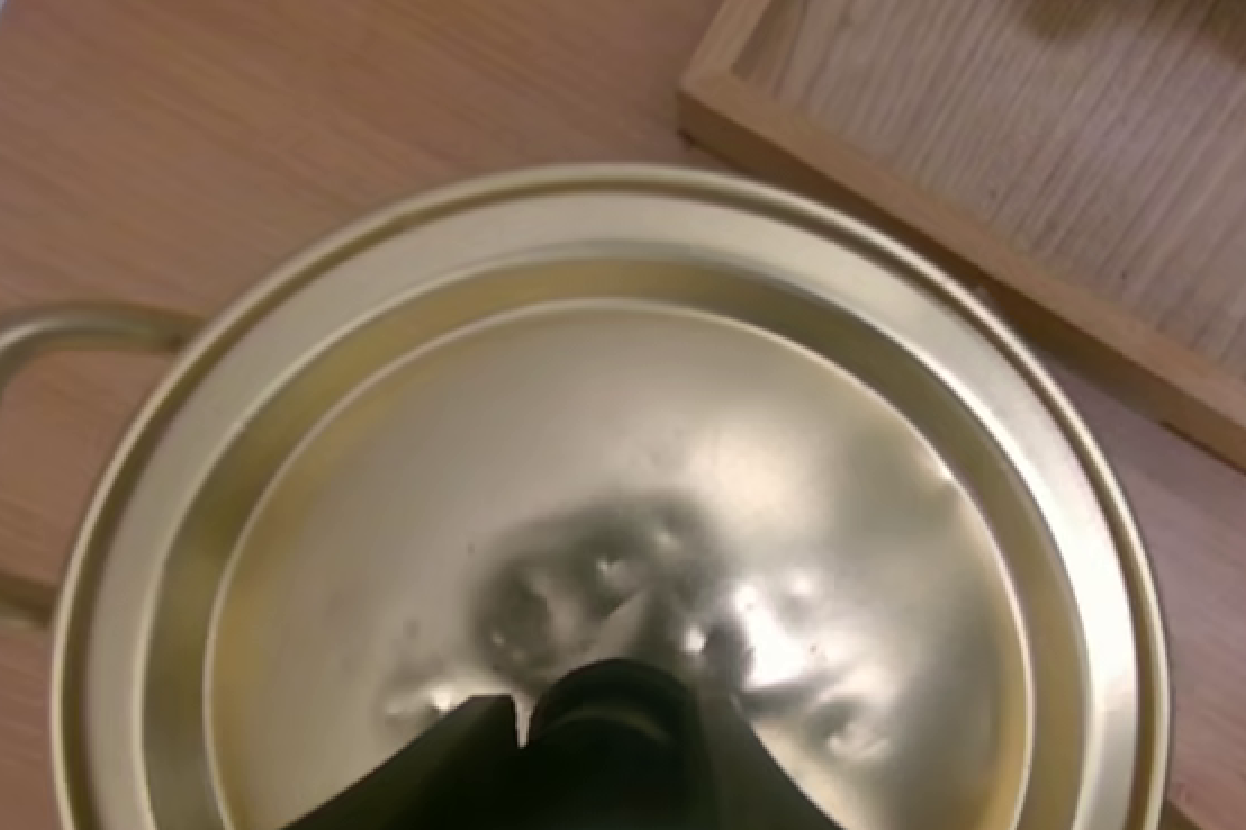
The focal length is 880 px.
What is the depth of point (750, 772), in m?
0.095
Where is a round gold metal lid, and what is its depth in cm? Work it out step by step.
Location: (543, 423)
Edges: (92, 514), (1153, 595)
Size in pixels = √((1153 - 92)² + (595 - 514)²) = 1064 px
Actual size ≈ 16.3 cm
Distance from the camera = focal length · actual size / size in pixels = 880 · 16.3 / 1064 = 13.5 cm
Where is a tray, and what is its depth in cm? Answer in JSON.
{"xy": [1168, 176], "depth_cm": 19.0}
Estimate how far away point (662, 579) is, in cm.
14.5
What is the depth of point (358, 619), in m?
0.145
